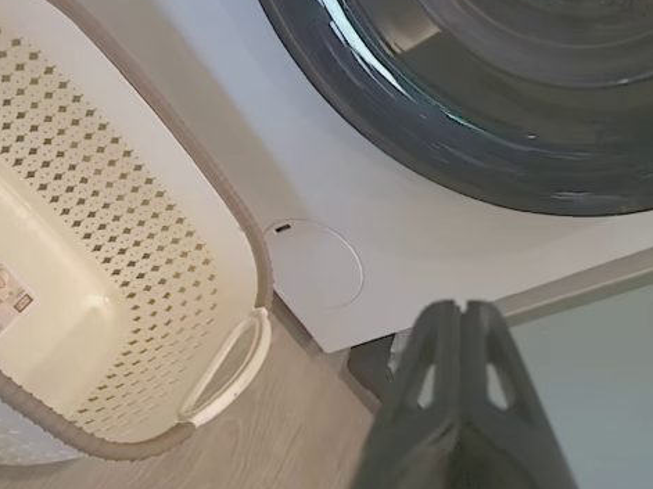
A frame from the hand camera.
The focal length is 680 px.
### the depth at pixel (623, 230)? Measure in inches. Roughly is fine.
approx. 22 inches

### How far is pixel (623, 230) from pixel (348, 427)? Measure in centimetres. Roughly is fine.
approx. 42 centimetres

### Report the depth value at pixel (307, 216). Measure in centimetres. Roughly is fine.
approx. 68 centimetres

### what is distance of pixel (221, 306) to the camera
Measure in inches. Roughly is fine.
approx. 22 inches

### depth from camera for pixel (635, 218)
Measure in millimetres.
approx. 546 millimetres

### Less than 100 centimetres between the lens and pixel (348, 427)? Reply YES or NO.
YES

